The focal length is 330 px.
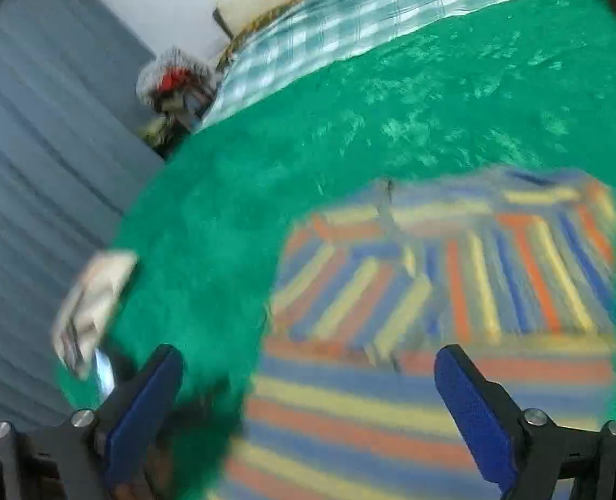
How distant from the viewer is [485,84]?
455 mm

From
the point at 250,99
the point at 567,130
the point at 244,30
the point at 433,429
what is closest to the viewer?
the point at 433,429

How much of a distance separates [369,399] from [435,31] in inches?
35.72

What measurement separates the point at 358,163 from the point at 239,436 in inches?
16.90

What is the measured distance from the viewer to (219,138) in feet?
3.742

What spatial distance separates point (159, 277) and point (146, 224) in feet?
1.377

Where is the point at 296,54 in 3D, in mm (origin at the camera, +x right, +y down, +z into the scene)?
(-47, -848, 1261)

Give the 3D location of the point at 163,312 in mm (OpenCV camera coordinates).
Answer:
(-282, 121, 597)

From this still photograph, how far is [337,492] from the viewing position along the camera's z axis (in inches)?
9.21

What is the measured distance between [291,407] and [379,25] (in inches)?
47.75

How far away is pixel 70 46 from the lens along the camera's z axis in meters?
1.484

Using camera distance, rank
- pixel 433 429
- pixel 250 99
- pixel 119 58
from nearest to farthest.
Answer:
pixel 433 429, pixel 250 99, pixel 119 58

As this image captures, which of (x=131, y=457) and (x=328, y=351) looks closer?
(x=131, y=457)

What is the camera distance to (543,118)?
339mm

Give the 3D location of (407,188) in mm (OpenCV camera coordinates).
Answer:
(130, -81, 413)

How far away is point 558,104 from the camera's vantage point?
33.2 cm

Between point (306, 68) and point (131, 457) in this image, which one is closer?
point (131, 457)

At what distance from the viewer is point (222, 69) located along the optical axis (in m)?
1.747

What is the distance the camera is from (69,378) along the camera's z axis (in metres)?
0.725

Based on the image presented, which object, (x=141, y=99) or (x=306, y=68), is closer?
(x=306, y=68)

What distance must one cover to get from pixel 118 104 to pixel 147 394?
243.3 centimetres

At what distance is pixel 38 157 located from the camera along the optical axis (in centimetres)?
136.7

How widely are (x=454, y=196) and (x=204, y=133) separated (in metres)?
1.251
